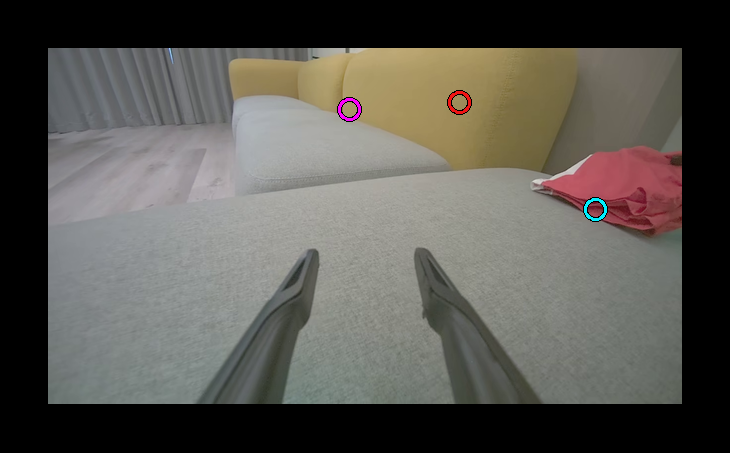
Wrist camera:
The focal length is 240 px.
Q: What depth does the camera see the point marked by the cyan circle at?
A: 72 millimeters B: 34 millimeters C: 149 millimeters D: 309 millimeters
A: D
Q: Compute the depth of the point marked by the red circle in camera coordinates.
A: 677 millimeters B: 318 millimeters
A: A
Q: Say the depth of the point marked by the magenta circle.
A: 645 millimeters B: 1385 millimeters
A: B
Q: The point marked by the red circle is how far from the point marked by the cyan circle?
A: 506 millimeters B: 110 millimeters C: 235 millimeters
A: A
